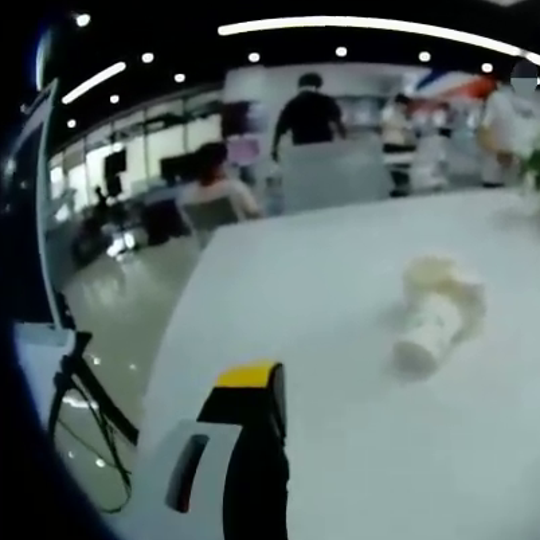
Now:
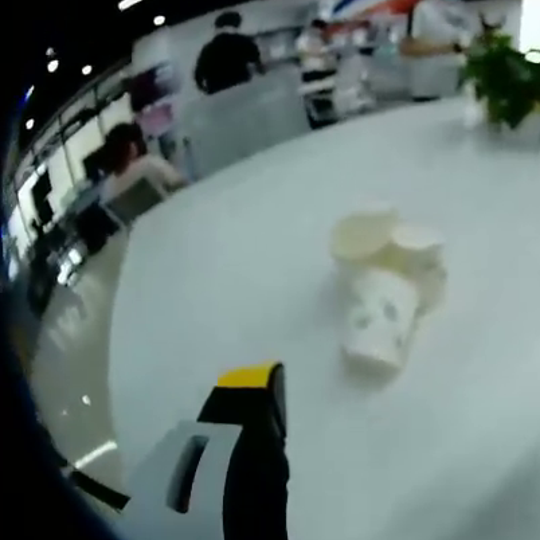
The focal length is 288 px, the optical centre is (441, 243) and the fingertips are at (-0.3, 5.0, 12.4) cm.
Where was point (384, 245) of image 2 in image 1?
[444, 278]
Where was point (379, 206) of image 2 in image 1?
[444, 255]
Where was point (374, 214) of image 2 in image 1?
[439, 259]
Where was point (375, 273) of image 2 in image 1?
[433, 294]
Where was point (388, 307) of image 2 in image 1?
[439, 320]
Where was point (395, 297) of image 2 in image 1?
[445, 316]
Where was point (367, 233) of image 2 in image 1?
[433, 268]
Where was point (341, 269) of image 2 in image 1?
[407, 292]
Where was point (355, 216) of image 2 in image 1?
[425, 258]
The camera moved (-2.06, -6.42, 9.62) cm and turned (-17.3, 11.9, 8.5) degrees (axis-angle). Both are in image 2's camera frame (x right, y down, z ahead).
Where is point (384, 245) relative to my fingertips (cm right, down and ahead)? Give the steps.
Same point in image 1: (444, 278)
Lens distortion: small
Corrected for the turn = (444, 278) rotated by (17.3, -11.9, -8.5) degrees = (382, 194)
Disparity in y = 194 - 245 = -51 px
Pixels from centre = 194 - 243 = -49 px
Depth = (focal length * move down - pixels from centre * move ahead) / disparity = (288 * (-6.42) - (-49) * 9.62) / (-51) = (-1848.96 - (-471.38)) / (-51) = -1377.58 / (-51) = 27.0 cm
Right of the camera = (x - centre x) * depth / focal length = (384 - 441) * 27.0 / 288 = -5.3 cm
Down from the camera = (y - centre y) * depth / focal length = (245 - 243) * 27.0 / 288 = 0.2 cm
Offset = (right, down, depth) - fingertips = (-5.3, 0.2, 27.0) - (-0.3, 5.0, 12.4) = (-5.0, -4.8, 14.6) cm
Is that point where the fingertips would close? no
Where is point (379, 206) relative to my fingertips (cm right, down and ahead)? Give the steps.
Same point in image 1: (444, 255)
Lens distortion: small
Corrected for the turn = (444, 255) rotated by (17.3, -11.9, -8.5) degrees = (377, 170)
Disparity in y = 170 - 206 = -36 px
Pixels from centre = 170 - 243 = -73 px
Depth = (focal length * move down - pixels from centre * move ahead) / disparity = (288 * (-6.42) - (-73) * 9.62) / (-36) = (-1848.96 - (-702.26)) / (-36) = -1146.7 / (-36) = 31.9 cm
Right of the camera: about -7.0 cm
Down from the camera: about -4.2 cm
Offset = (right, down, depth) - fingertips = (-7.0, -4.2, 31.9) - (-0.3, 5.0, 12.4) = (-6.7, -9.2, 19.5) cm
Is that point where the fingertips would close? no
